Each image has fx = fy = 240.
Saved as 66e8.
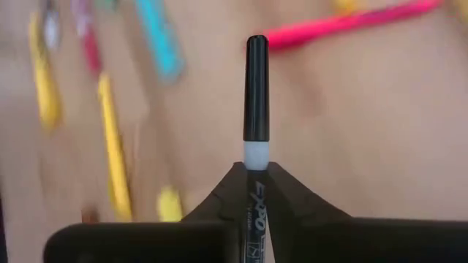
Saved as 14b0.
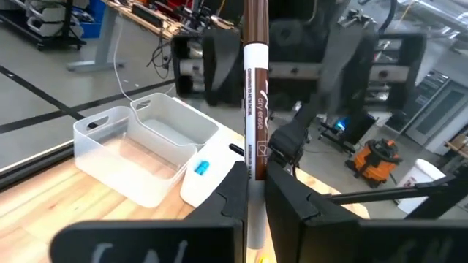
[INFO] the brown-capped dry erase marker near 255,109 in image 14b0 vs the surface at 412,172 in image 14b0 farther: surface at 412,172 in image 14b0
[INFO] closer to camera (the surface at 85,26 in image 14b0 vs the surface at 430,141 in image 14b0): surface at 85,26 in image 14b0
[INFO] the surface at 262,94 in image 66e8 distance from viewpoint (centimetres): 10.2
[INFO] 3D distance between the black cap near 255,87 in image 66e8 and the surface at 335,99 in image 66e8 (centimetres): 10.3
